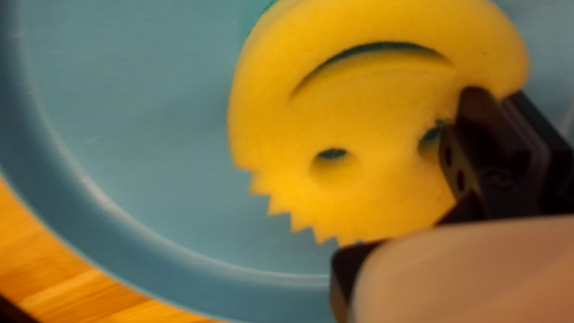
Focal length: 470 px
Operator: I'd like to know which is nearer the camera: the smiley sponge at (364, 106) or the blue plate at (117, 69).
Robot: The smiley sponge
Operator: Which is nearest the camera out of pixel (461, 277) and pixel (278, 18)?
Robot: Pixel (461, 277)
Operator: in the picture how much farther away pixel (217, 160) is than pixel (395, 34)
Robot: ~7 cm
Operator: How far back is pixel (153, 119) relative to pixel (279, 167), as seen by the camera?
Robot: ~3 cm
